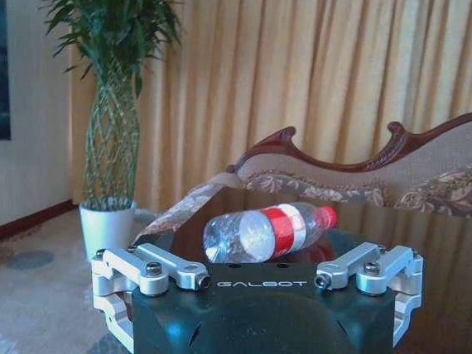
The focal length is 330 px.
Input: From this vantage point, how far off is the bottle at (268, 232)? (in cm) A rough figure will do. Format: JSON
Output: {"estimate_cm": 38}
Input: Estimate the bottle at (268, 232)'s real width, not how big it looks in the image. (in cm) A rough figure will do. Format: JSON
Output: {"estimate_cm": 6}
